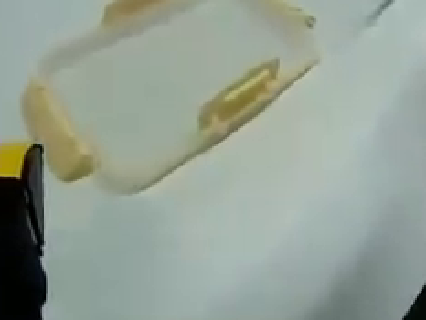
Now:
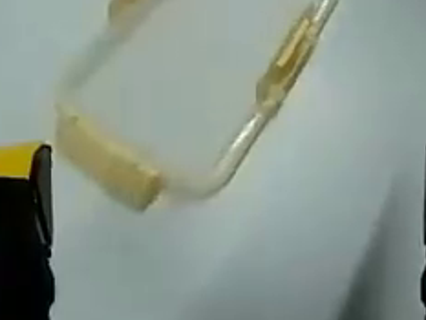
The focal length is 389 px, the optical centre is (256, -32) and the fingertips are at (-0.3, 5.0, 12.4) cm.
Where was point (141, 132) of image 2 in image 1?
[94, 120]
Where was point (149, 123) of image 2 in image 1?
[102, 115]
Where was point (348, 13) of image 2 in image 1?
[318, 79]
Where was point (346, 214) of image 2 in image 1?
[242, 245]
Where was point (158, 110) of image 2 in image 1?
[114, 107]
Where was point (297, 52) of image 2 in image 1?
[248, 95]
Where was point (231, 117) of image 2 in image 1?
[174, 133]
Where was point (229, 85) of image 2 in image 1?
[184, 106]
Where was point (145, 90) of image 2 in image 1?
[110, 88]
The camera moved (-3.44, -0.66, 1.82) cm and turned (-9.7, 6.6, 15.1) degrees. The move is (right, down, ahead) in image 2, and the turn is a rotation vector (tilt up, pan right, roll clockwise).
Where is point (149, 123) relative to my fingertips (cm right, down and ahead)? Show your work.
Same point in image 1: (102, 115)
Lens distortion: large, but it has little effect on this depth
With the camera's turn undone = (102, 115) rotated by (9.7, -6.6, -15.1) degrees = (94, 89)
Disparity in x = 94 − 149 = -55 px
Pixels from centre = 94 − 256 = -162 px
Depth = (focal length × move right − pixels from centre × move ahead) ÷ disparity = (389 × (-3.44) − (-162) × 1.82) ÷ (-55) = (-1338.16 − (-294.84)) ÷ (-55) = -1043.32 ÷ (-55) = 19.0 cm
Right of the camera ≈ -5.7 cm
Down from the camera ≈ 8.2 cm
From the fingertips = (right, down, depth) − fingertips = (-5.7, 8.2, 19.0) − (-0.3, 5.0, 12.4) = (-5.4, 3.2, 6.6) cm
Between the fingers? no
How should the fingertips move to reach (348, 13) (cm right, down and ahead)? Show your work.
Same point in image 1: (318, 79)
Lens distortion: small
With the camera's turn undone = (318, 79) rotated by (9.7, -6.6, -15.1) degrees = (289, -3)
Disparity in x = 289 − 348 = -59 px
Pixels from centre = 289 − 256 = 33 px
Depth = (focal length × move right − pixels from centre × move ahead) ÷ disparity = (389 × (-3.44) − 33 × 1.82) ÷ (-59) = (-1338.16 − 60.06) ÷ (-59) = -1398.22 ÷ (-59) = 23.7 cm
Right of the camera ≈ 5.8 cm
Down from the camera ≈ 2.8 cm
From the fingertips = (right, down, depth) − fingertips = (5.8, 2.8, 23.7) − (-0.3, 5.0, 12.4) = (6.1, -2.2, 11.3) cm
Between the fingers? no
